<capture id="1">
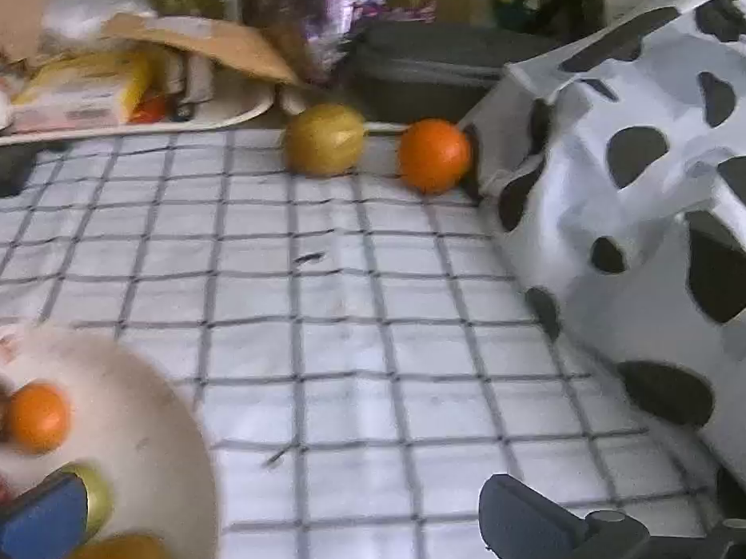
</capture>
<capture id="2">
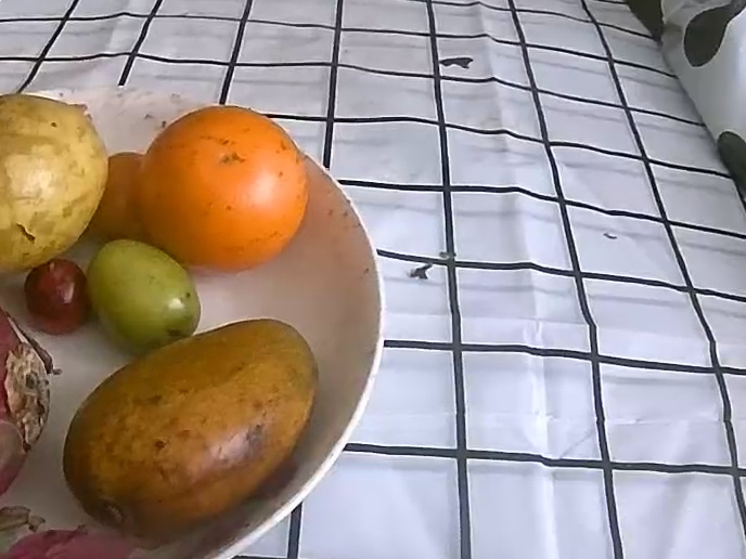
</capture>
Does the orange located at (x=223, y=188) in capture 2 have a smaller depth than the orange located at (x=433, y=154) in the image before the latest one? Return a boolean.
true

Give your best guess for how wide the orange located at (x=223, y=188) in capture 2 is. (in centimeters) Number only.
5

